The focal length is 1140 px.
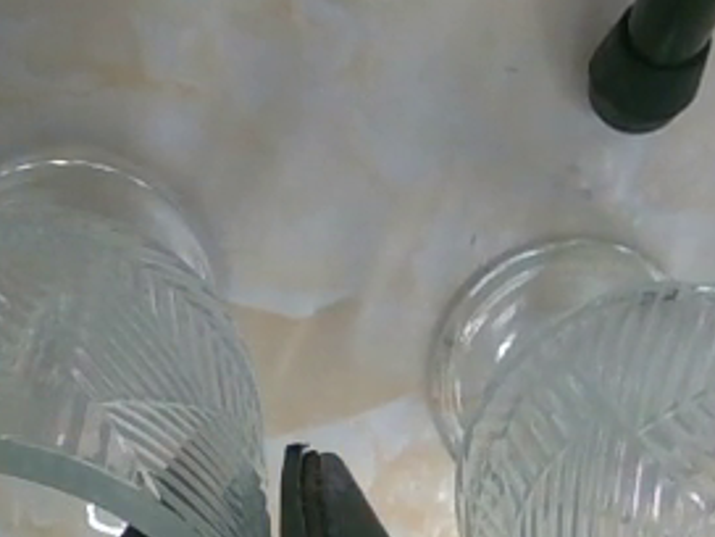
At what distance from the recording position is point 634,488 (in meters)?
0.14

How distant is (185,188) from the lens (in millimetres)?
213

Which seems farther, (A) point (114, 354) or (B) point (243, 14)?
(B) point (243, 14)

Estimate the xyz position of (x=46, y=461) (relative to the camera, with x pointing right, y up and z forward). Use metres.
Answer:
(-0.029, -0.018, 0.102)

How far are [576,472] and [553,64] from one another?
9.3cm

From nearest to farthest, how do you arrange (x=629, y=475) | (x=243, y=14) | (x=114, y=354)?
1. (x=114, y=354)
2. (x=629, y=475)
3. (x=243, y=14)

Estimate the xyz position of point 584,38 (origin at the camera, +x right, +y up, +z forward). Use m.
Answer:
(0.041, 0.042, 0.217)

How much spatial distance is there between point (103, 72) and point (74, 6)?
12 mm

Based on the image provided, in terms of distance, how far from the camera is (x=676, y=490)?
0.13m

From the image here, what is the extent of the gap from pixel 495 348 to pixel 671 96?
0.06m

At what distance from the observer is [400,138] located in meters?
0.22

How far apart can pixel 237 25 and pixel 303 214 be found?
37mm

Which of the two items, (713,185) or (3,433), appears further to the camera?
(713,185)

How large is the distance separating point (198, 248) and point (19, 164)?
0.04m

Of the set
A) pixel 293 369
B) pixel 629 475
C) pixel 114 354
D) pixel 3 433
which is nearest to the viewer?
pixel 3 433

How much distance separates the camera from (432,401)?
0.23 meters

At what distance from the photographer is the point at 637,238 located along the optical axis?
23.0 centimetres

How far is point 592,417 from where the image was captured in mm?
156

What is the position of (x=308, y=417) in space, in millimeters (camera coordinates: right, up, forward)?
(-10, -30, 230)

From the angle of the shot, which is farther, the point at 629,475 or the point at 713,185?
the point at 713,185

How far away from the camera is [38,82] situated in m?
0.20

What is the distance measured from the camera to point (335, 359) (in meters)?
0.23

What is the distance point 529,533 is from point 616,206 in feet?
0.30
